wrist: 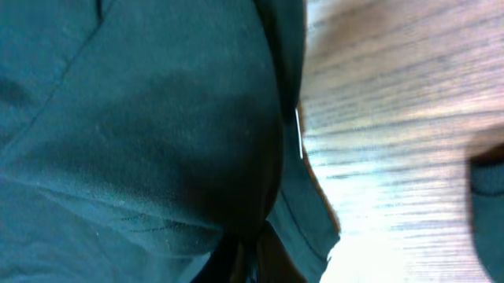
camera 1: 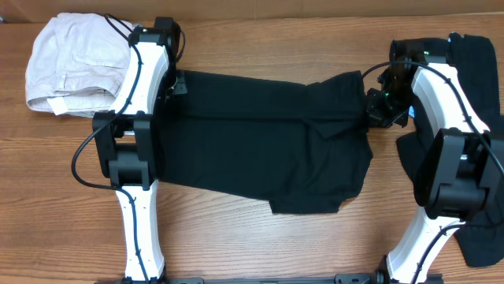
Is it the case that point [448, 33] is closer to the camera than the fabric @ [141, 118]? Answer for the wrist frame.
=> yes
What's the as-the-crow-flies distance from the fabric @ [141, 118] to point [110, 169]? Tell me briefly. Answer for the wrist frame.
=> Somewhere around 4.1 cm.
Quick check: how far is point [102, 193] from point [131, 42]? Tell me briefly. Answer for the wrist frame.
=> About 9.7 cm, straight-line.
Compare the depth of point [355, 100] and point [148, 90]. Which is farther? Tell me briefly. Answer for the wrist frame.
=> point [148, 90]
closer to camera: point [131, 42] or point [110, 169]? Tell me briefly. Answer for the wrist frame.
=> Looks like point [131, 42].
